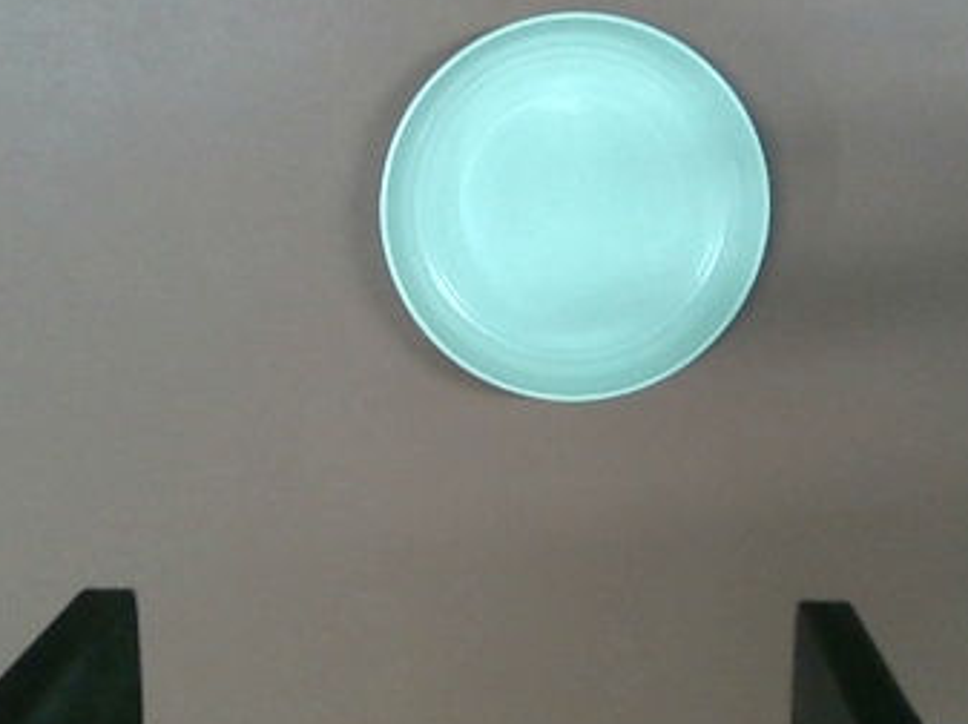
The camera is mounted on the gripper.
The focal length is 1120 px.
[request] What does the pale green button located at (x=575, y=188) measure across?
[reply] Best guess: 7.1 inches.
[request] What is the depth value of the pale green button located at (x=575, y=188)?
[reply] 21.1 inches, roughly.
